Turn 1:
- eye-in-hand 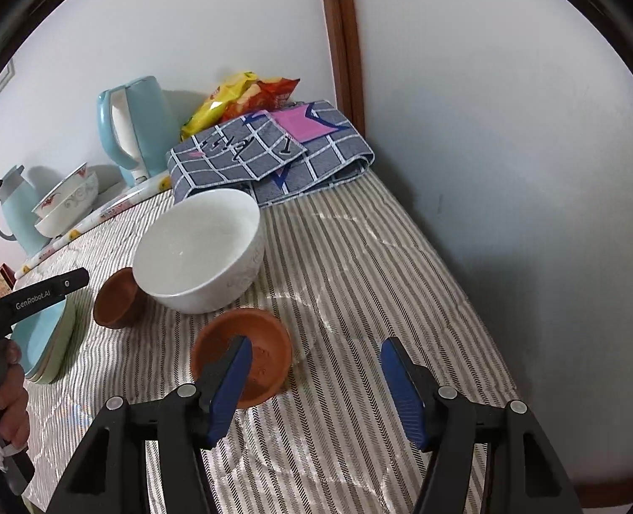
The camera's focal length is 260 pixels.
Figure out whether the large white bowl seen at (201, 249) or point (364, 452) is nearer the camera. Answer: Point (364, 452)
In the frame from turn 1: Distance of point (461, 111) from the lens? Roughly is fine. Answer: Approx. 25 cm
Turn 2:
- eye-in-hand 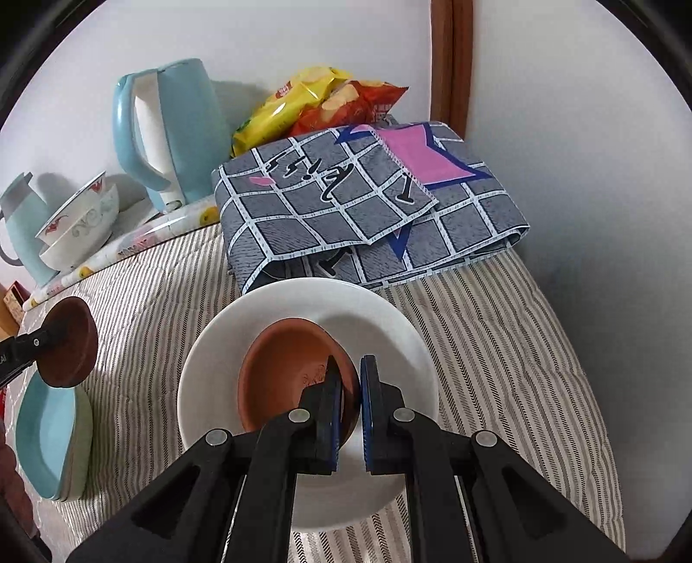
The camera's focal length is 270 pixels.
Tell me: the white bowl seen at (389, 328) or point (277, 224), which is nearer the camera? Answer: The white bowl seen at (389, 328)
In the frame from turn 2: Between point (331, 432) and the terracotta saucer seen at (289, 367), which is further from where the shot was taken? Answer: The terracotta saucer seen at (289, 367)
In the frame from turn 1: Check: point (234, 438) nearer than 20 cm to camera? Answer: Yes
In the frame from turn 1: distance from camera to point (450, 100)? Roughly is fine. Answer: Approx. 27 cm
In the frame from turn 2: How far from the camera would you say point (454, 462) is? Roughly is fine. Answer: Approx. 6 cm
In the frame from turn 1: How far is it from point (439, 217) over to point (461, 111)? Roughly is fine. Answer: Approx. 19 cm
